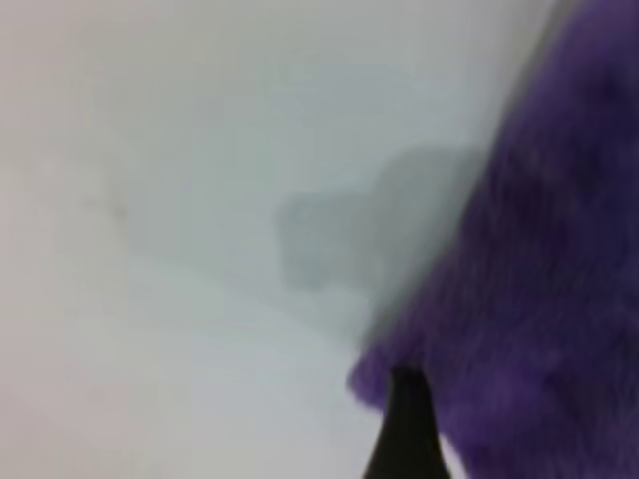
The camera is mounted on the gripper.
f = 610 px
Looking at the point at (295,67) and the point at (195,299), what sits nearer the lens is the point at (295,67).
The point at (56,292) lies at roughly 15.4 centimeters from the camera.
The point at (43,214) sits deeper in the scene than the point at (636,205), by 2.4 centimeters.
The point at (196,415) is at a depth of 17.4 centimeters.
